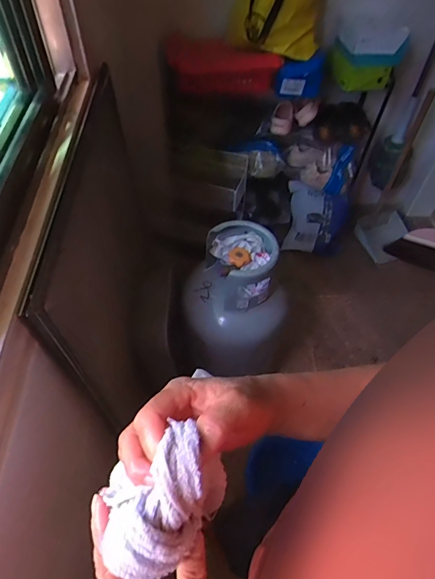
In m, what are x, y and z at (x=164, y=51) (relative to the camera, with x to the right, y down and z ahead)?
(-0.189, -0.851, 1.409)

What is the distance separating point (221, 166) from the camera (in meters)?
1.493

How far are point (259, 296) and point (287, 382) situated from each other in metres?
0.688

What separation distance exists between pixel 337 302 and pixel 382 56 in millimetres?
952

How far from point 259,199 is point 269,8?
74.1cm

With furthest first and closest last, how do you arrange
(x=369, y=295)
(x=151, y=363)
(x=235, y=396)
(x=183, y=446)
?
(x=369, y=295) → (x=151, y=363) → (x=235, y=396) → (x=183, y=446)

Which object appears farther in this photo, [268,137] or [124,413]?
[268,137]

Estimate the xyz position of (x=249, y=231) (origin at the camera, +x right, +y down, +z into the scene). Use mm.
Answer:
(83, -151, 1031)

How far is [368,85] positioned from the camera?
1.522 m

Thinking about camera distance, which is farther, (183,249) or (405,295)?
(405,295)

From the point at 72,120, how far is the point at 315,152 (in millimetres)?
1099

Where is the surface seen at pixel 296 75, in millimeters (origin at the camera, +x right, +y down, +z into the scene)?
(268, -722, 1332)

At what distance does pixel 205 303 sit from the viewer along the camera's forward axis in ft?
3.549

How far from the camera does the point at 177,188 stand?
1452 millimetres

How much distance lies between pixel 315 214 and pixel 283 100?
0.504m

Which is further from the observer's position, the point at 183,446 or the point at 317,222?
the point at 317,222

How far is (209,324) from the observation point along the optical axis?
3.595ft

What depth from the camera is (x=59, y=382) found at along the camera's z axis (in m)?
0.661

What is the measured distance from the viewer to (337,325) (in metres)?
1.605

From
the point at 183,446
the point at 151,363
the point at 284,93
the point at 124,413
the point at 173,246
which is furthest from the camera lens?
the point at 173,246

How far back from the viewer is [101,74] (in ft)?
3.198

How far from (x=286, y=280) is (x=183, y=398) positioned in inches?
57.58

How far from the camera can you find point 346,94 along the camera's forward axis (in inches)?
57.15
